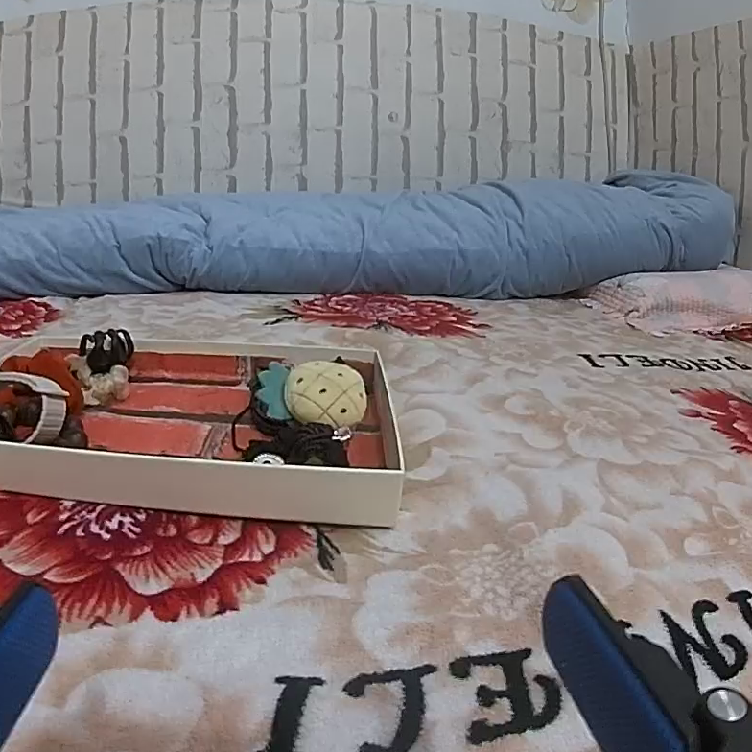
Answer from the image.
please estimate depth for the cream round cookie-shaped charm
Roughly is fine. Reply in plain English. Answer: Approximately 40 cm.
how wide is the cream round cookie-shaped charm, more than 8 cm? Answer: No.
